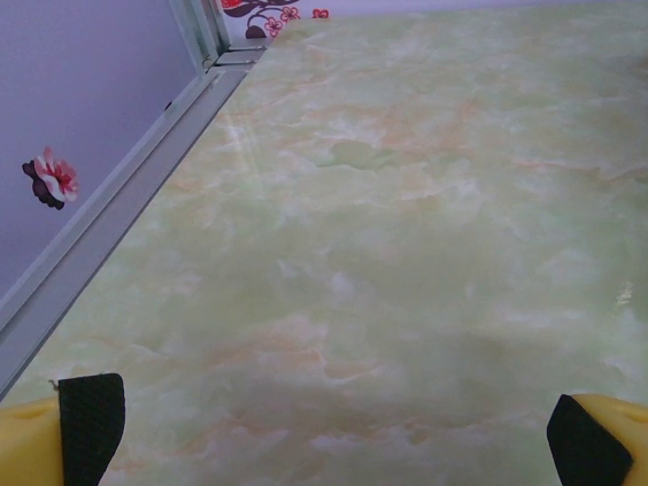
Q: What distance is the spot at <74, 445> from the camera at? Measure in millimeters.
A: 80 mm
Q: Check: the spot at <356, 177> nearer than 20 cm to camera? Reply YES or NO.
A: NO
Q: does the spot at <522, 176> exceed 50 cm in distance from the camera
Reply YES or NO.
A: NO
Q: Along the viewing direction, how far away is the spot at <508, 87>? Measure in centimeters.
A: 29.6 cm
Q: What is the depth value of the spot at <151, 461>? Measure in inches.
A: 6.5 in
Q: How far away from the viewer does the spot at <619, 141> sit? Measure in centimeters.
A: 24.2 cm
